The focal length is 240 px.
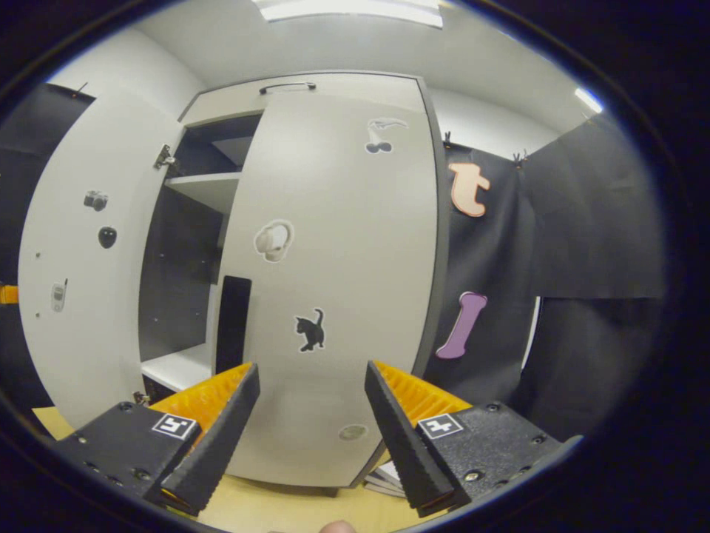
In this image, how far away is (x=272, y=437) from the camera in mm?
267

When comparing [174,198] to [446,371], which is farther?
[446,371]

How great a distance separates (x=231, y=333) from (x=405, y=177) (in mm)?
341

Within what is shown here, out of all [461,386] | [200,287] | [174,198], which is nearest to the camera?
[174,198]

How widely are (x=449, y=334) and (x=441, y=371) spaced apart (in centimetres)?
17.3

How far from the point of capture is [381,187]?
303mm

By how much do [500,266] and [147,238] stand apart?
43.01 inches

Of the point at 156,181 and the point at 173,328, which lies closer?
the point at 156,181

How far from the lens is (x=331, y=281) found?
29.1cm

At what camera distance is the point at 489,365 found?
30.19 inches

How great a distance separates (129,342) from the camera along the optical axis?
0.942 feet

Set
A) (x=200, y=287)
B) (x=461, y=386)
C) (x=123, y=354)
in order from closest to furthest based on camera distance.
(x=123, y=354)
(x=200, y=287)
(x=461, y=386)

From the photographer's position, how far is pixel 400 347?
28.7cm

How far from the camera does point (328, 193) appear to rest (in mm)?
301

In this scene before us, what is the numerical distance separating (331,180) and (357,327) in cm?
22.2

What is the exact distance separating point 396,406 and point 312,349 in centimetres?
20.7

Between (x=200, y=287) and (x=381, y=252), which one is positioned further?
(x=200, y=287)

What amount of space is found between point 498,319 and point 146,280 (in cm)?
111.3

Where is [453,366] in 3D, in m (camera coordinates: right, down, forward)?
(0.399, 0.421, 0.777)

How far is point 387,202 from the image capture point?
30.1 cm

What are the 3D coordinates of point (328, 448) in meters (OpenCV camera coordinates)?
(-0.022, 0.331, 0.270)

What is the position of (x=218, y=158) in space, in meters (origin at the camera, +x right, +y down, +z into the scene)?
(-0.360, -0.350, 0.506)

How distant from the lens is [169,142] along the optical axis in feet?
1.066
